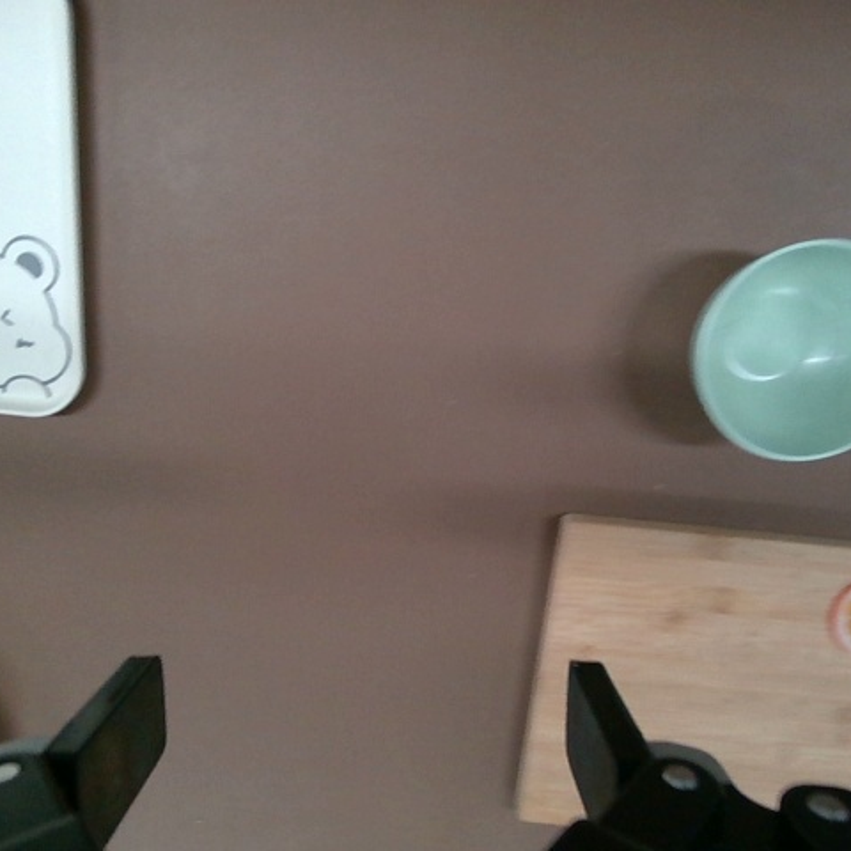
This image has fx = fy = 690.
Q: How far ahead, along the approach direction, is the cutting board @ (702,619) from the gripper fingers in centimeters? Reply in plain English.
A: Something like 27.9 cm.
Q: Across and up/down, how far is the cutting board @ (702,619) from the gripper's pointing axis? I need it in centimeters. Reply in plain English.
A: It's 20.3 cm right and 10.1 cm down.
